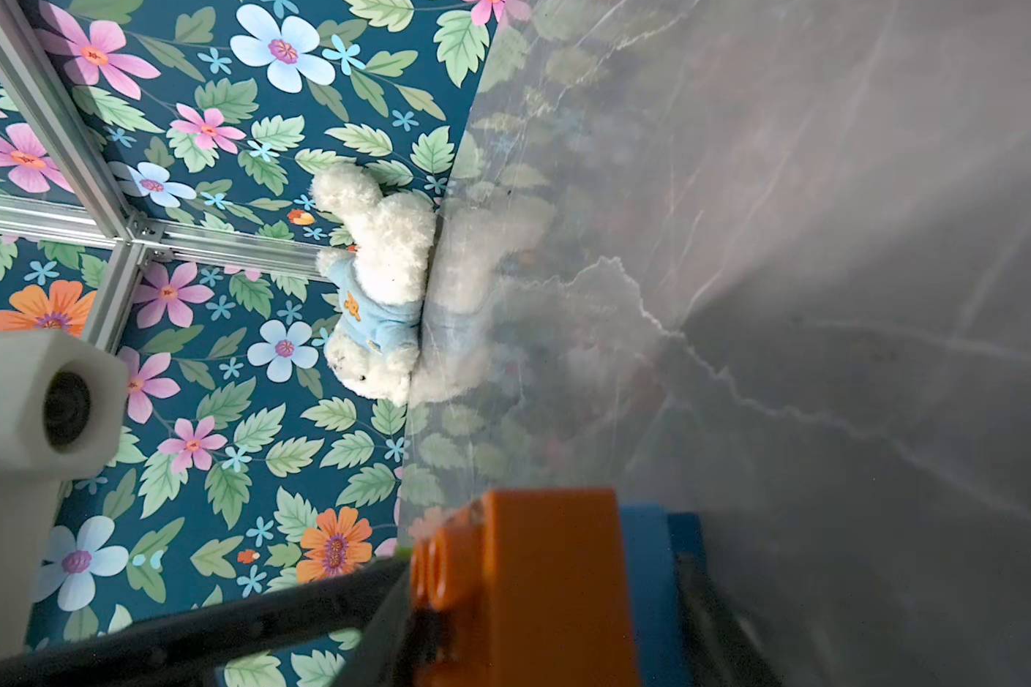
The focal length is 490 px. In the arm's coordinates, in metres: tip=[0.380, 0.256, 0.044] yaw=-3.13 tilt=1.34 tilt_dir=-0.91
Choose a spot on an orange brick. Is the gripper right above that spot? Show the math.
Orange brick: pixel (530, 617)
Going straight down, the gripper lands at: (691, 576)
Error right in the picture ≈ 0.031 m, ignoring height (the point only appears left of the landing spot because of the viewpoint)
Error up in the picture ≈ -0.002 m
Picture right, in the arm's axes = (cos(yaw), sin(yaw)) = (cos(-3.13), sin(-3.13)) = (-1.000, -0.012)
Picture up, in the arm's axes = (-sin(yaw), cos(yaw)) = (0.012, -1.000)
Move = error right × picture right + error up × picture up = 0.031 × (-1.000, -0.012) + (-0.002) × (0.012, -1.000) = (-0.031, 0.002) m
New position = tip + move = (0.380, 0.256) + (-0.031, 0.002) = (0.349, 0.258) m
Length of the move = √((-0.031)² + 0.002²) = 0.031 m
Lined up (within 0.02 m)? 0.031 ≥ 0.02, so no
